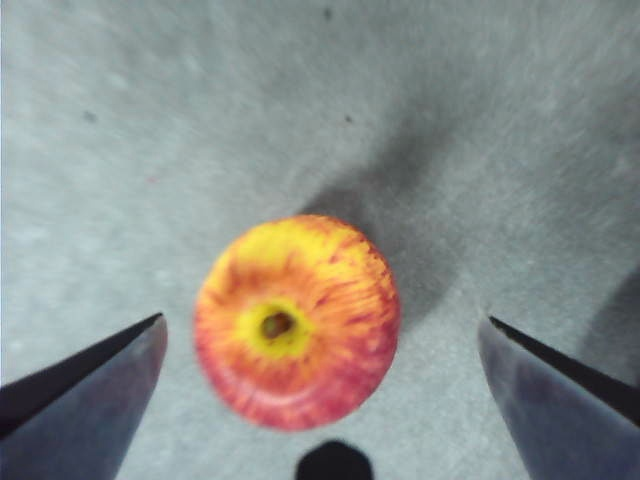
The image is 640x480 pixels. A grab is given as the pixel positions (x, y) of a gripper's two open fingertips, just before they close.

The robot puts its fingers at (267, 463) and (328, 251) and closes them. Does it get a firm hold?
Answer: No

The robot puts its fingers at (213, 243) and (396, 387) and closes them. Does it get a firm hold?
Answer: Yes

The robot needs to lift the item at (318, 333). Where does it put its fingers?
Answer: [[225, 224], [391, 397]]

